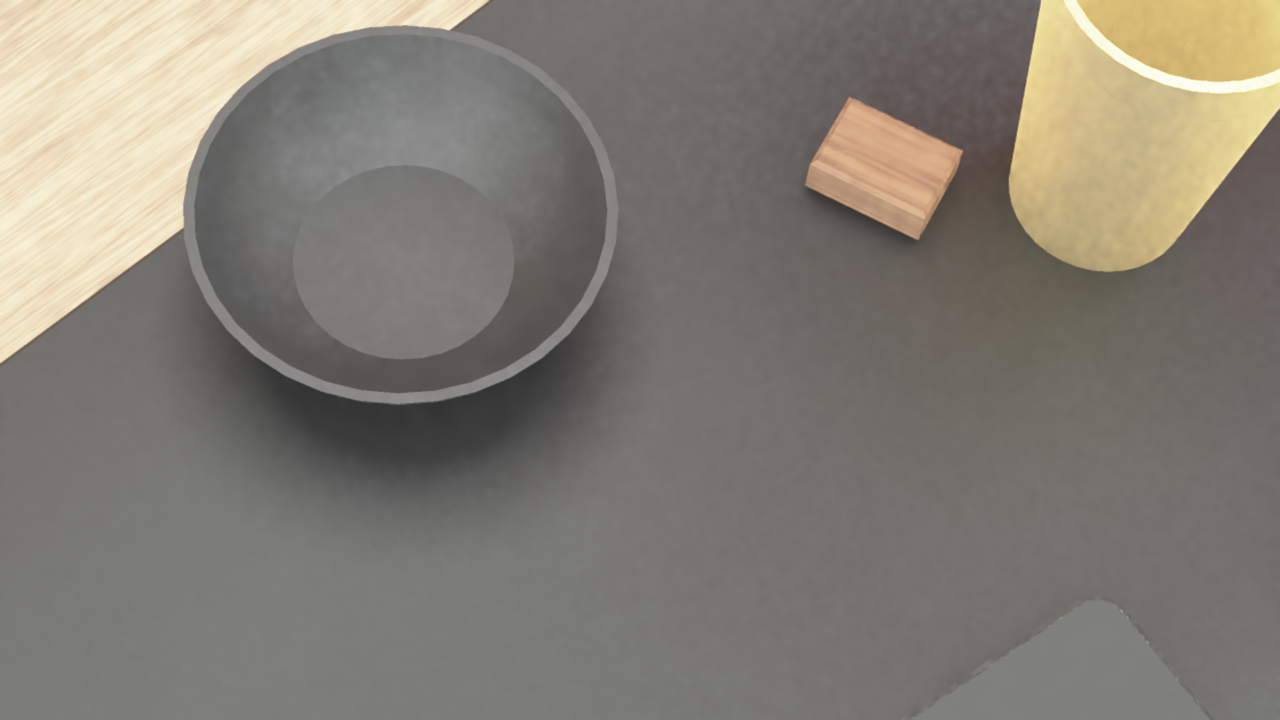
Need depth of the bowl at pixel column 400, row 214 from the camera. Roughly is fine.
72 cm
i need the depth for the spot at column 204, row 118
Roughly is fine.
112 cm
Determine the distance from the block at pixel column 883, row 168 to the bowl at pixel column 400, row 214. Roughly is fine.
14 cm
Depth reading at the block at pixel column 883, row 168? Roughly is fine.
73 cm
